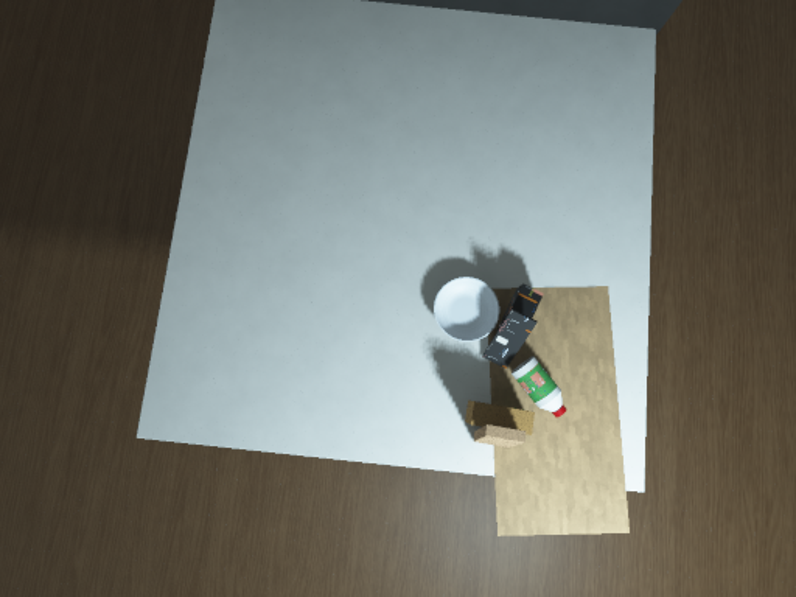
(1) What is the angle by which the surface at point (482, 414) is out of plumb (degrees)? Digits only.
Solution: 90
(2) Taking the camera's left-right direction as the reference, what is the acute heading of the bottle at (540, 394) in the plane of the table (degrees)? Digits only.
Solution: 52
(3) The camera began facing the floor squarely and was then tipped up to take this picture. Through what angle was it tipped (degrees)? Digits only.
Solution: 9
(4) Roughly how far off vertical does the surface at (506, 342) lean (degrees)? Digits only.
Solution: 46
